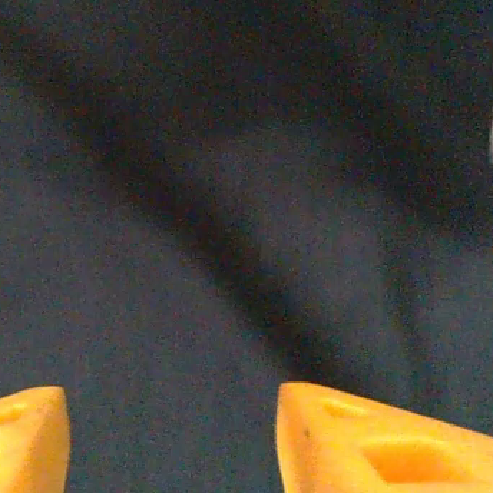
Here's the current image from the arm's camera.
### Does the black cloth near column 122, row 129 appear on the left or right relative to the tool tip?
Left.

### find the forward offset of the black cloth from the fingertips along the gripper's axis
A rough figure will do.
3 inches.

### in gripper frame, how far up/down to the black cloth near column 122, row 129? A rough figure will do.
Up: 1 inch.

